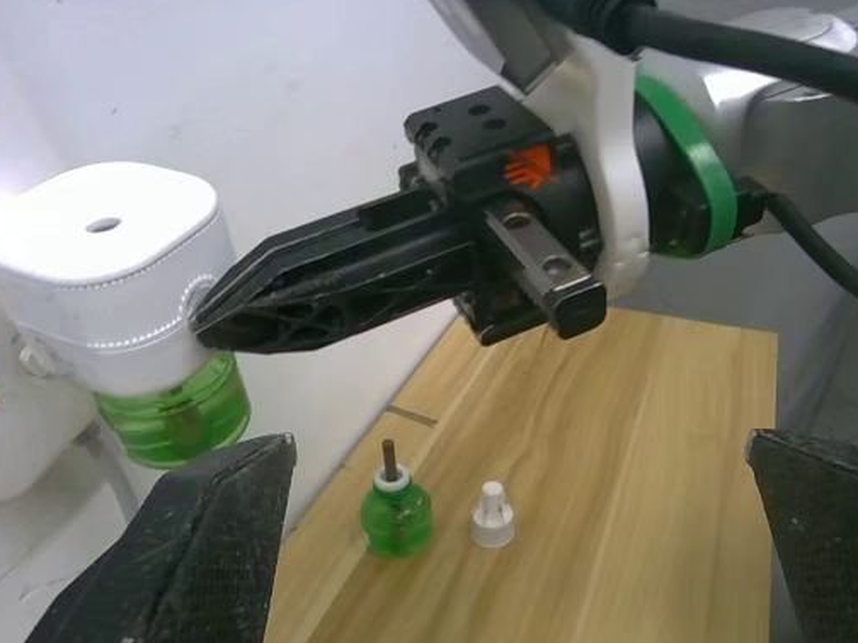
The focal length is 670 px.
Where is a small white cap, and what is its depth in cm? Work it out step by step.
Position in the image: (492, 516)
Opposite edges: (492, 480), (492, 548)
Size in the image = 548 - 480 = 68 px
Real size ≈ 4.3 cm
Depth = focal length * real size / size in the image = 670 * 4.3 / 68 = 42.4 cm
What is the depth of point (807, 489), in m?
0.087
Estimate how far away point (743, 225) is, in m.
0.192
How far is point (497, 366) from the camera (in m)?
0.572
